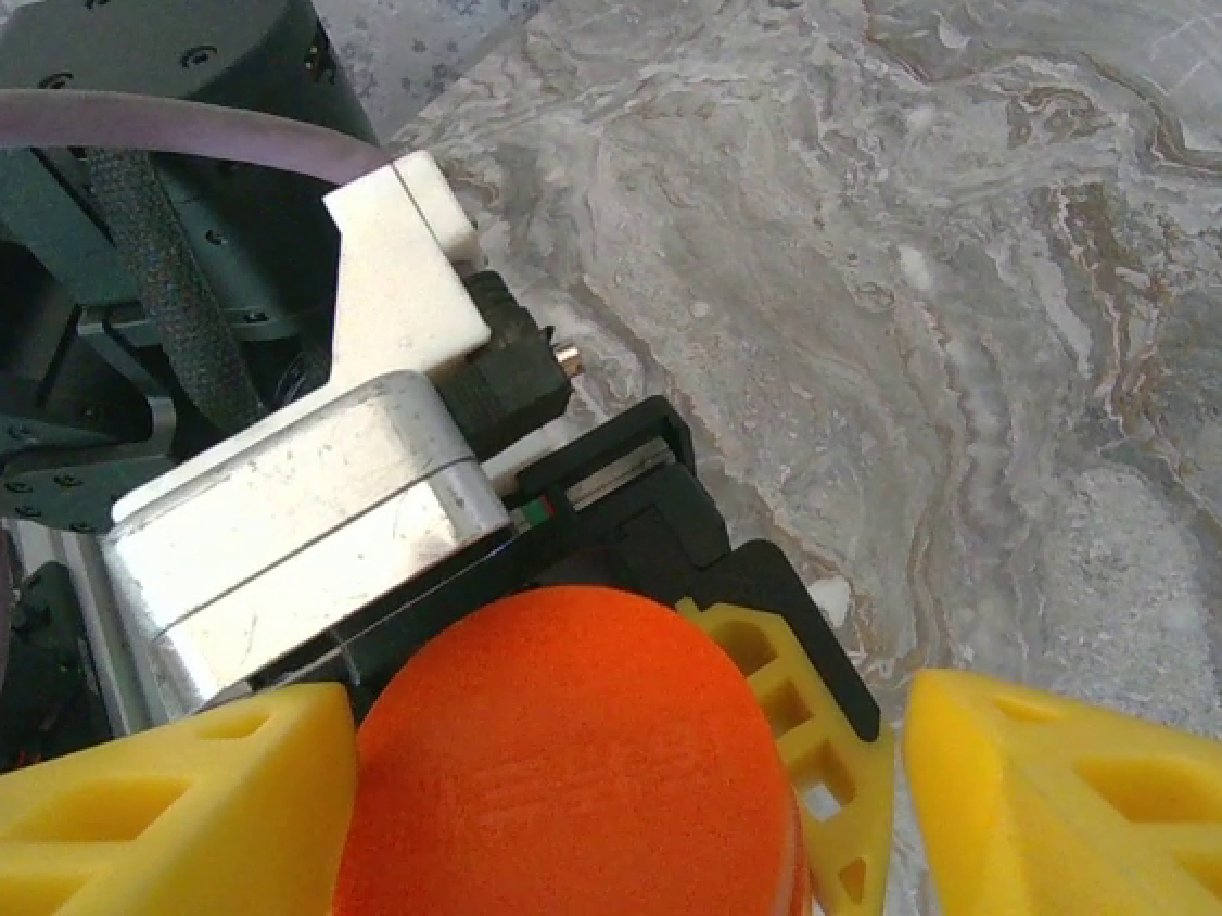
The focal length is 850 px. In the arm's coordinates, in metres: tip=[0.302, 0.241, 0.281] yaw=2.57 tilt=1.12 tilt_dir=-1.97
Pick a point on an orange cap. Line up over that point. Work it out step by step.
Orange cap: at (569, 758)
Going straight down, the gripper lands at: (628, 716)
Gap right in the image: about -0.005 m
Gap up in the image: about -0.005 m
Image right, in the arm's axes = (cos(yaw), sin(yaw)) = (cos(2.57), sin(2.57)) = (-0.841, 0.541)
Image up, in the arm's axes = (-sin(yaw), cos(yaw)) = (-0.541, -0.841)
Move = gap right * image right + gap up * image up = -0.005 * (-0.841, 0.541) + (-0.005) * (-0.541, -0.841) = (0.007, 0.001) m
Goal = tip + move = (0.302, 0.241) + (0.007, 0.001) = (0.309, 0.242) m
Distance to move = sqrt(0.007^2 + 0.001^2) = 0.007 m
Lined up before the move (within 0.02 m)? 0.007 < 0.02, so yes
